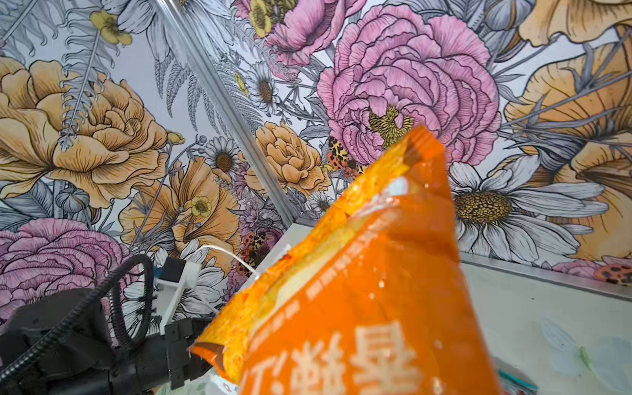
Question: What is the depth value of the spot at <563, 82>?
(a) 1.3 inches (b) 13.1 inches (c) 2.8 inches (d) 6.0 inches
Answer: b

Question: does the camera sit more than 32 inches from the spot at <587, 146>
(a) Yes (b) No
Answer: b

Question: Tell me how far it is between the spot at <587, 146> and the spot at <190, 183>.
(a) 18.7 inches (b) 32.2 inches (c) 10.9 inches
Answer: b

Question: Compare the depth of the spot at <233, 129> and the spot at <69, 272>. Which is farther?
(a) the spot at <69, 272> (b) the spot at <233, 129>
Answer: b

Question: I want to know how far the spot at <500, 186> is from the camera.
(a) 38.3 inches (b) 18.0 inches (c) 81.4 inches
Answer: b

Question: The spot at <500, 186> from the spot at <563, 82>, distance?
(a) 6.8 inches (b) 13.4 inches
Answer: a

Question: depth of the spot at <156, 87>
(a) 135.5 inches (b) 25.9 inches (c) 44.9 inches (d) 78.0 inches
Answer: b

